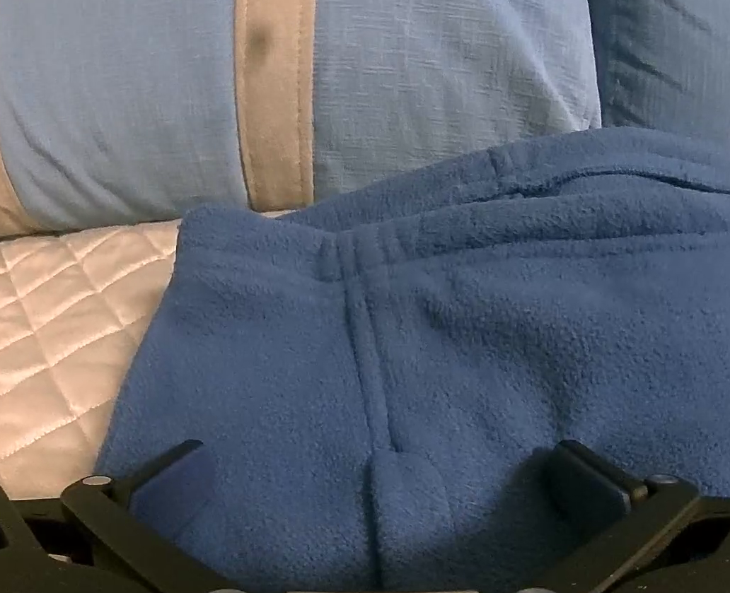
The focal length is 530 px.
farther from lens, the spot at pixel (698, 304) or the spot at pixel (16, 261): spot at pixel (16, 261)
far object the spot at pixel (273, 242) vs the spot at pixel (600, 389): spot at pixel (273, 242)
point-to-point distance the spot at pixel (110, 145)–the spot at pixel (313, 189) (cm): 12
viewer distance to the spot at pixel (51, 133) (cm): 25
